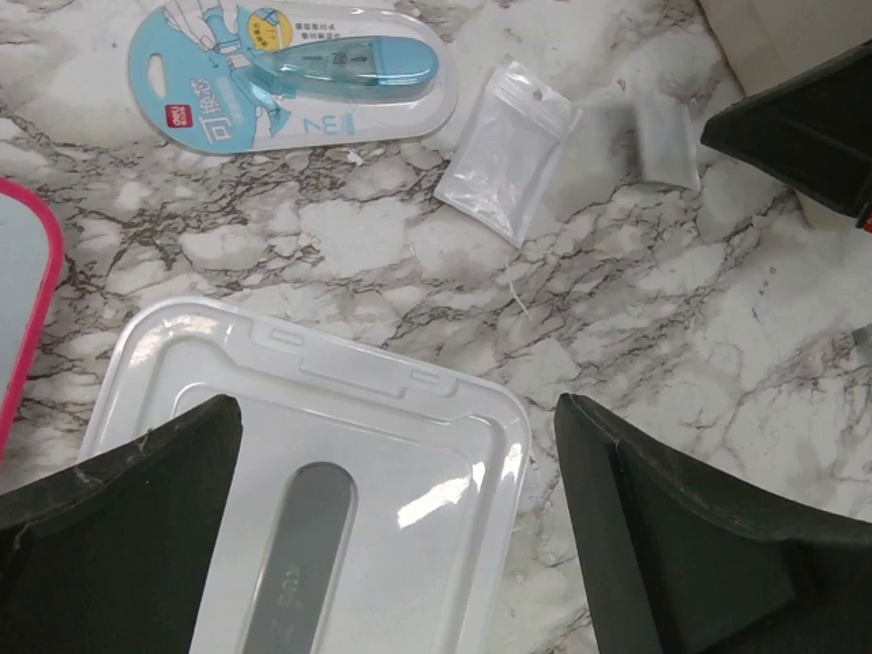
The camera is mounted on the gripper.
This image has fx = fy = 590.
1. From the fingertips, how far forward (along the gripper axis) is the blue correction-tape pack @ x=288, y=70? Roughly is fine.
8 inches
